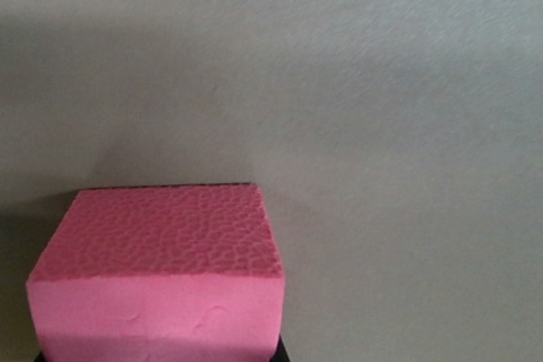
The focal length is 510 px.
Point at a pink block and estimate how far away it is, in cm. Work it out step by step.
Pixel: (154, 284)
Endpoints: (36, 326), (278, 326)
Size in pixels = 278 - 36 = 242 px
Physical size: about 5.8 cm
Distance = focal length * physical size / size in pixels = 510 * 5.8 / 242 = 12.2 cm
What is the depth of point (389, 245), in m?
0.180
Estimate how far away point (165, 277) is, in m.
0.117
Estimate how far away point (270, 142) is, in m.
0.170
